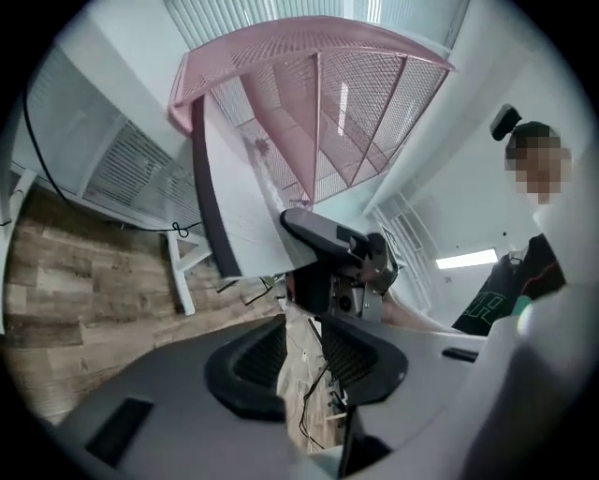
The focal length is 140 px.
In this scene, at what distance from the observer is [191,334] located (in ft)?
2.018

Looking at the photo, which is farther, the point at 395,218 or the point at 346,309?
the point at 395,218

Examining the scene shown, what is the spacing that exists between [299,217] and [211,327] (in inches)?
42.12

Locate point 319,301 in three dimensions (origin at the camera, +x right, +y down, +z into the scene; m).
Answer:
(0.021, 0.066, 0.149)

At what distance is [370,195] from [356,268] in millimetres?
2491

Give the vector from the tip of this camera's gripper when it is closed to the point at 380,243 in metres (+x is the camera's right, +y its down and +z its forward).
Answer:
(0.088, -0.052, 0.047)

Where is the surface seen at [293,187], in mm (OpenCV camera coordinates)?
(-15, -112, 277)

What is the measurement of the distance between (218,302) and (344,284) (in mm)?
1159

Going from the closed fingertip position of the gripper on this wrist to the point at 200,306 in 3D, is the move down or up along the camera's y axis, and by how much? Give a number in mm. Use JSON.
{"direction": "down", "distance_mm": 385}

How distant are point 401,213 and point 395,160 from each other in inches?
64.97

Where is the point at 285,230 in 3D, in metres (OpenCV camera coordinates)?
(-0.015, -0.012, 0.143)

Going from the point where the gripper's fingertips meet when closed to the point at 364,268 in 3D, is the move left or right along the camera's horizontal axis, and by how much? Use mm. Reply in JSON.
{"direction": "right", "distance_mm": 65}

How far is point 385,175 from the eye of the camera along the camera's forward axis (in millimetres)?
1720

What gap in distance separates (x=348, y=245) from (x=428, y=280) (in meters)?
3.746

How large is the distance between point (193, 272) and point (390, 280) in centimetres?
116.1

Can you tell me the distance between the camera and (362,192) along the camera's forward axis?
1970mm

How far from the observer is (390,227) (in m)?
2.802

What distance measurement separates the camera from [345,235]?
14.8 centimetres

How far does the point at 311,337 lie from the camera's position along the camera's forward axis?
2529 mm

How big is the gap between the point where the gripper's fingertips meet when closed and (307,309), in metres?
0.043

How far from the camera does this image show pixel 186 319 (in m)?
0.642

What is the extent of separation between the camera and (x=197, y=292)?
822 mm

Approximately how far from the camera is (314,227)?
14.2 cm

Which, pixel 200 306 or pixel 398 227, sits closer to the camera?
pixel 200 306

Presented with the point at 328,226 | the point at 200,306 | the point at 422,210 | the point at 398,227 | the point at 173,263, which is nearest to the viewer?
the point at 328,226

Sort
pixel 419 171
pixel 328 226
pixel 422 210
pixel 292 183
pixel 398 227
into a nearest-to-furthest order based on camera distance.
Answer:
pixel 328 226, pixel 292 183, pixel 419 171, pixel 422 210, pixel 398 227

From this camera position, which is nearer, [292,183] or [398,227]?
[292,183]
